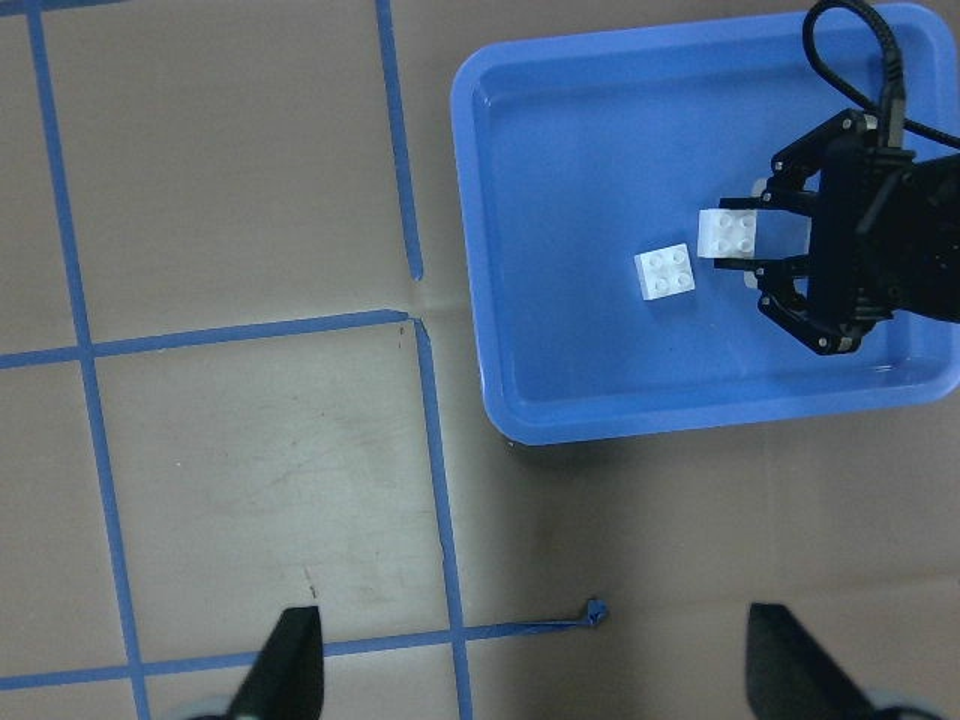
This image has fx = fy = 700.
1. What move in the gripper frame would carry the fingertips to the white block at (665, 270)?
right: 10.8 centimetres, then up: 8.4 centimetres, then forward: 32.6 centimetres
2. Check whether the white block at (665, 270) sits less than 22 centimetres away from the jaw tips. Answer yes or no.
no
